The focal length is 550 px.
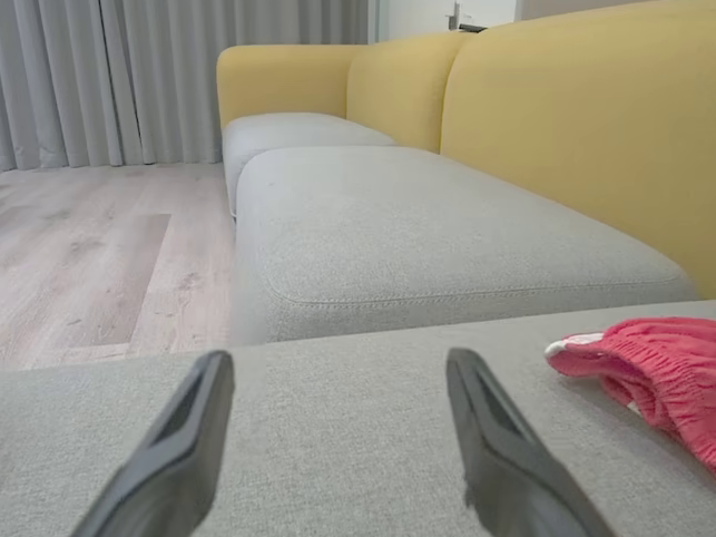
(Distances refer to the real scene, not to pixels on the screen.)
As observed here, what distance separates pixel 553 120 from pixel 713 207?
0.419 meters

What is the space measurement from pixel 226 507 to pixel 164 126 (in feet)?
11.606

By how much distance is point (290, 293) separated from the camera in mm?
609

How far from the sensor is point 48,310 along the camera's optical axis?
134.7cm

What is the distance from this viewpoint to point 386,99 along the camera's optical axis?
2106 millimetres

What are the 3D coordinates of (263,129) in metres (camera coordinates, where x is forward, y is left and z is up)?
(2.069, 0.352, 0.512)

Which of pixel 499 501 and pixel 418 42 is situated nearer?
pixel 499 501

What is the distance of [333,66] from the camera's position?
106.43 inches

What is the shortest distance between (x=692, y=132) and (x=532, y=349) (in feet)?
1.908

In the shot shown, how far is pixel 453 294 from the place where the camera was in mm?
612

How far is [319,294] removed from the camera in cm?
59.7

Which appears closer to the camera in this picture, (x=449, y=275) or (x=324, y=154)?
(x=449, y=275)

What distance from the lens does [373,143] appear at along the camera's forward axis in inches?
69.65

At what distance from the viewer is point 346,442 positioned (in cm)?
27.3

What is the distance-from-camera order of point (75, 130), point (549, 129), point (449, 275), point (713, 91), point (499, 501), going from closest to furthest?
point (499, 501)
point (449, 275)
point (713, 91)
point (549, 129)
point (75, 130)

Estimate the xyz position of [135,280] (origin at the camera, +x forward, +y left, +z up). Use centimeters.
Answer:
(154.8, 64.2, -3.4)

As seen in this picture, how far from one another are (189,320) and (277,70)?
176.9 centimetres

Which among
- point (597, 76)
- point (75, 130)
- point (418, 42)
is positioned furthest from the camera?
point (75, 130)

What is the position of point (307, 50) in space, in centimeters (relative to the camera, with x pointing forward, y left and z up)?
(274.4, 24.5, 105.3)

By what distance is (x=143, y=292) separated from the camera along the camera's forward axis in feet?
4.814

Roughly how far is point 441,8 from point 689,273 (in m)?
1.965

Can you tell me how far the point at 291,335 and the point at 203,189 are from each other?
226.9cm

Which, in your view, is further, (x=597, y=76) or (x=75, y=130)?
(x=75, y=130)
